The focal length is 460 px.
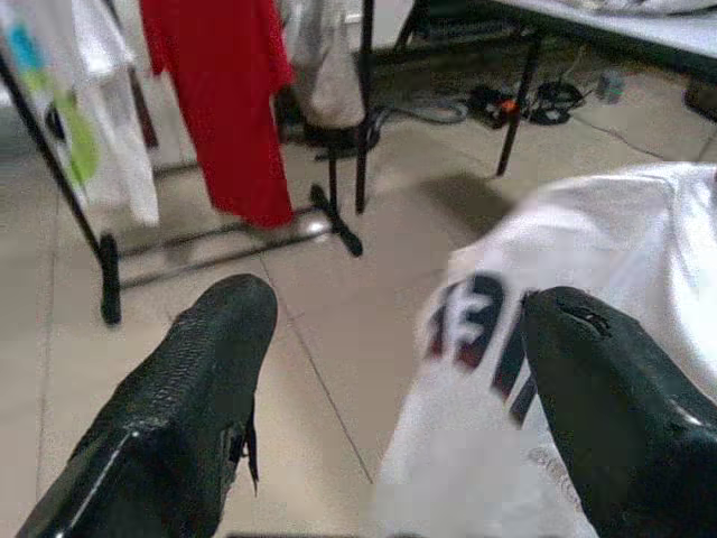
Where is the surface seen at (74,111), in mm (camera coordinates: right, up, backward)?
(-611, 336, -955)

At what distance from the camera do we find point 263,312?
9.3 centimetres

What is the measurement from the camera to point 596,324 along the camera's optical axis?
76 millimetres

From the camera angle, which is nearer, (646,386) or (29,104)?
(646,386)

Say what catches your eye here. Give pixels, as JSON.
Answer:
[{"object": "shirt", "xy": [629, 237]}]

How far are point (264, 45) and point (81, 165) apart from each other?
51.6 cm

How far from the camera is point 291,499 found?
81.7 cm

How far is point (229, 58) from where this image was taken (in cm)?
93.2

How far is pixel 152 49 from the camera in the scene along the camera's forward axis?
1031mm

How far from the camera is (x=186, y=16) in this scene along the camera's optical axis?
3.062 ft

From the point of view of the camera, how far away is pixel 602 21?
0.560 meters

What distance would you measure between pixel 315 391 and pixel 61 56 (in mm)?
831

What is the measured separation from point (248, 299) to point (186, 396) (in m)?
0.027

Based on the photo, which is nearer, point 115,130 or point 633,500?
point 633,500

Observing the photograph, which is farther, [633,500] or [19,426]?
[19,426]

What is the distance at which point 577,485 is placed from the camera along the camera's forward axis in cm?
7.9

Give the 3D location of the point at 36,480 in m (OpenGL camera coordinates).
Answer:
(-0.596, -0.385, -0.825)

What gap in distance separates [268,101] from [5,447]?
0.856 meters
